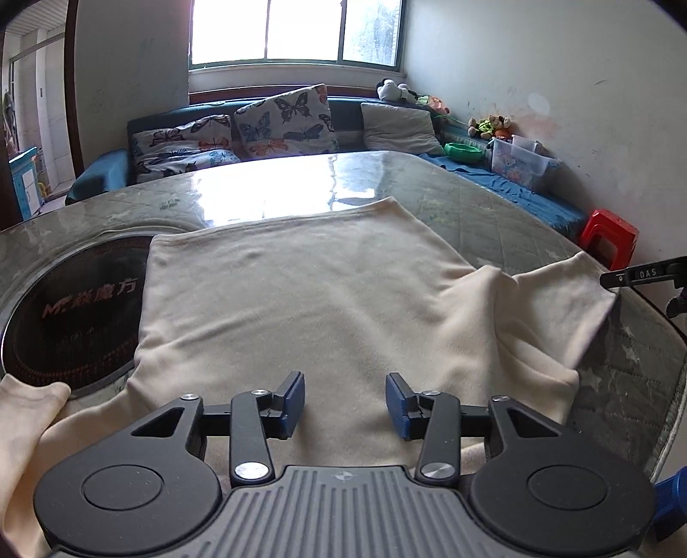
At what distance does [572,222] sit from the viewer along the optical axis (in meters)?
1.340

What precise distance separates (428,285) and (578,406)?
0.152 metres

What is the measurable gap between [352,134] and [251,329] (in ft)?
7.102

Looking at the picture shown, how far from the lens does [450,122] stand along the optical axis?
218.6 centimetres

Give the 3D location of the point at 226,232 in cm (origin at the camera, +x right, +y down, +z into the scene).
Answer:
(-11.9, -7.1, 30.4)

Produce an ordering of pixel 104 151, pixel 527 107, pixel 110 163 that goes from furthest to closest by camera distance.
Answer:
1. pixel 527 107
2. pixel 104 151
3. pixel 110 163

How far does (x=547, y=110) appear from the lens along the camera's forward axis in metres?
1.531

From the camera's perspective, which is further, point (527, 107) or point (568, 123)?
point (527, 107)

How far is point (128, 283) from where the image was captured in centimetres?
24.6

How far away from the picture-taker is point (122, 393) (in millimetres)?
137

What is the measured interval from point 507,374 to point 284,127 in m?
1.931

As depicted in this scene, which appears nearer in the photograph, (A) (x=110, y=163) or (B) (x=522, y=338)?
(B) (x=522, y=338)

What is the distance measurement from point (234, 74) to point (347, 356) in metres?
2.735

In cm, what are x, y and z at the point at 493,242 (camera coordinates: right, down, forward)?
(17.6, -7.1, 34.4)

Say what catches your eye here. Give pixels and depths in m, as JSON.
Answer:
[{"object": "cream garment", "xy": [326, 296], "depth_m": 0.234}]

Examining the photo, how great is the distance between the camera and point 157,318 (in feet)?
0.666

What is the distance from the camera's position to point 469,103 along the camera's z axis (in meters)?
2.096

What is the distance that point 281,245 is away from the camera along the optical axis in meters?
0.286
